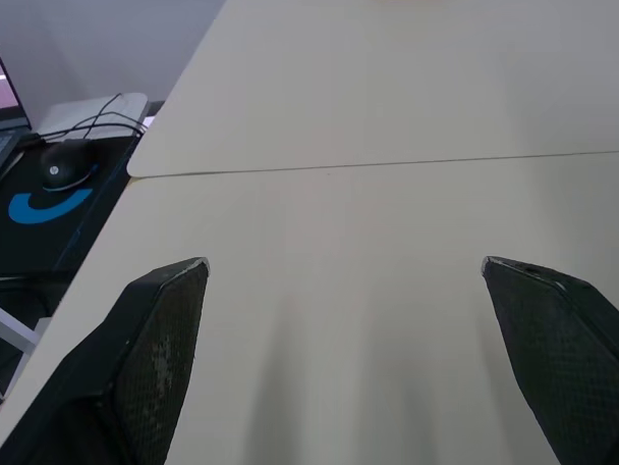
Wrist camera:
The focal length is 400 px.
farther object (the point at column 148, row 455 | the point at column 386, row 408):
The point at column 386, row 408
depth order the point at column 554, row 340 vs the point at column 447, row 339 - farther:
The point at column 447, row 339
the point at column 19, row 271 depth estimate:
39.9cm
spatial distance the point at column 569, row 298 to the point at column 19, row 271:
47.1cm
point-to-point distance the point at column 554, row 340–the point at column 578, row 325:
0.8cm
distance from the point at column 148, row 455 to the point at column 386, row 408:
8.5cm
